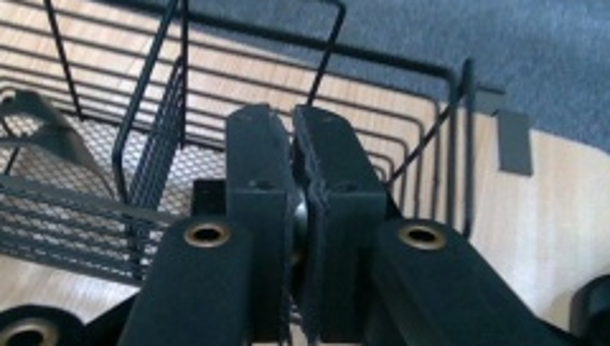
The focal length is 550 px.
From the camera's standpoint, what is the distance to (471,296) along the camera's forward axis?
6.8cm

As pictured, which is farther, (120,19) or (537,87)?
(537,87)

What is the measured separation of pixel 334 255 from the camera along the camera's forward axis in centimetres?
8.8

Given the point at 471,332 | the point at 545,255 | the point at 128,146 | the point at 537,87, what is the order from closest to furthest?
the point at 471,332, the point at 128,146, the point at 545,255, the point at 537,87

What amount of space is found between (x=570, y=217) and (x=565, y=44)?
3.754ft

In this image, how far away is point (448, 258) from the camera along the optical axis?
0.076m

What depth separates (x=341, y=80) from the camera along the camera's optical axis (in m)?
0.354

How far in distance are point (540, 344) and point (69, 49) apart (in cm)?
33.5

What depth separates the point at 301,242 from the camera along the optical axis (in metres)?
0.094

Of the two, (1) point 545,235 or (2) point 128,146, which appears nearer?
(2) point 128,146

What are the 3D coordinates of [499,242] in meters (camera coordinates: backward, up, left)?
(-0.328, -0.040, -0.109)

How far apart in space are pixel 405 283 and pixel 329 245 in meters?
0.019

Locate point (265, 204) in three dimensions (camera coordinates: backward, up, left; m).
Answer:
(-0.086, -0.005, 0.006)

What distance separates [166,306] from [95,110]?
268mm

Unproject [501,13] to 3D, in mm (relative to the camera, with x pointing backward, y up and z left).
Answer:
(-1355, 378, -462)

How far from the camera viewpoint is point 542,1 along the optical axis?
1.397 metres

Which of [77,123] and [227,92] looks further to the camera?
[227,92]

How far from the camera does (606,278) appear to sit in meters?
0.312

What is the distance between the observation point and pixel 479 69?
1265 millimetres

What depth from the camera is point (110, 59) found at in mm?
330

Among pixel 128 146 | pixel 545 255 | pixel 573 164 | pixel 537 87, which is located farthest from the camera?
pixel 537 87

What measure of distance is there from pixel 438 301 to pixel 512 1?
1462 millimetres

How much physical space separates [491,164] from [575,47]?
3.802 feet
